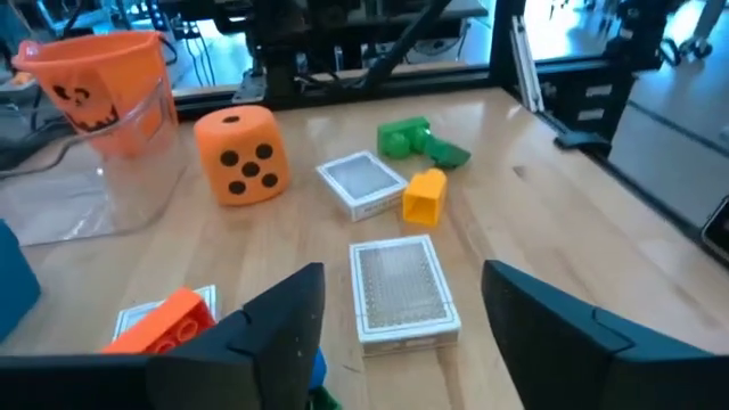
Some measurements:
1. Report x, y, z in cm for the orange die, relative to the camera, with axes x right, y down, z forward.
(-12.1, -5.2, 35.1)
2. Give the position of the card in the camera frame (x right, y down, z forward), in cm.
(2.2, 5.6, 25.6)
